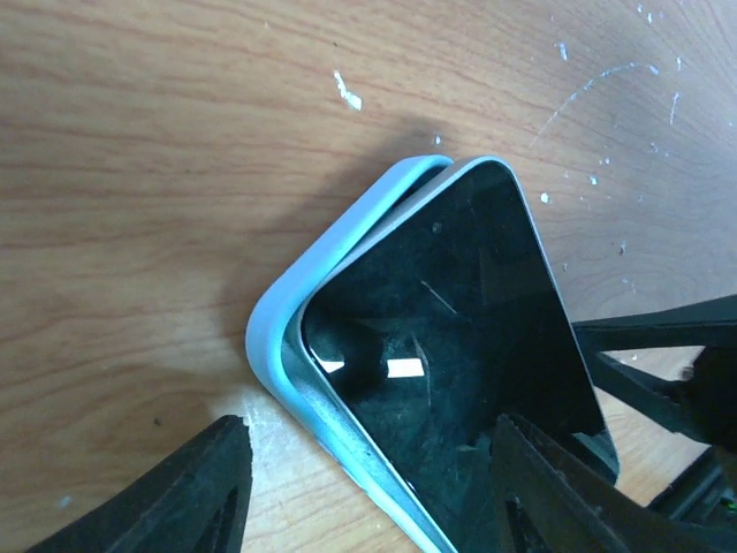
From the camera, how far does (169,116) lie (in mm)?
85

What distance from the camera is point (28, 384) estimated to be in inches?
2.98

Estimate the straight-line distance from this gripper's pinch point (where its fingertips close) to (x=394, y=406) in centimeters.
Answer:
1.6

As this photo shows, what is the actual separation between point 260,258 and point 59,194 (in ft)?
0.129

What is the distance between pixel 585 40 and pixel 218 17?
155 mm

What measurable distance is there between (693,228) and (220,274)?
12.34 inches

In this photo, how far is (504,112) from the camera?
0.150 m

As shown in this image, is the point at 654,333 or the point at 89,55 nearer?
the point at 89,55

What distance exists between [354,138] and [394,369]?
5.8cm

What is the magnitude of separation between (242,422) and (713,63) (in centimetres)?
34.7

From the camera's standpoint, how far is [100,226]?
80mm

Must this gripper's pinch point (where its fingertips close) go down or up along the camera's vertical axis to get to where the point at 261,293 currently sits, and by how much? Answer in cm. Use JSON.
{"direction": "up", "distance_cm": 3.1}

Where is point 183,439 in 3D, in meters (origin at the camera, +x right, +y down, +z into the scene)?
(-0.038, 0.034, 0.094)

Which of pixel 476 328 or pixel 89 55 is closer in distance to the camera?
pixel 89 55

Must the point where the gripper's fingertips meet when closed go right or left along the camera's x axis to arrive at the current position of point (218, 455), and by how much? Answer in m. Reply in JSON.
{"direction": "left", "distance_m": 0.027}

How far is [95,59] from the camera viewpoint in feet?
0.251

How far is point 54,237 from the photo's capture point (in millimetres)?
76

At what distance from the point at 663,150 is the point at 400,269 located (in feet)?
0.721

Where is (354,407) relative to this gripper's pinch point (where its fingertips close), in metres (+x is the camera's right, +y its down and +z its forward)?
(-0.004, -0.005, 0.007)

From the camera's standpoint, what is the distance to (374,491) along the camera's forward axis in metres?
0.117

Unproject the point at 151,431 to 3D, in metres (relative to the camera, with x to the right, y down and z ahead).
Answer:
(-0.043, 0.031, 0.089)

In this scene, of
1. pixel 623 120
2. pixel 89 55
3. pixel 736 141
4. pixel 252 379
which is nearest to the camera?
pixel 89 55

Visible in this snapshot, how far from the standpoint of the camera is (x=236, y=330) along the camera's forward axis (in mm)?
99

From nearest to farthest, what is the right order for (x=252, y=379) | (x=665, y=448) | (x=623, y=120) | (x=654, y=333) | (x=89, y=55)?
(x=89, y=55) → (x=252, y=379) → (x=654, y=333) → (x=623, y=120) → (x=665, y=448)

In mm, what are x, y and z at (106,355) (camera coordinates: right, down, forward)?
(-48, 14, 83)

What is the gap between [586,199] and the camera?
0.636 ft

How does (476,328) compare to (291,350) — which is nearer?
(291,350)
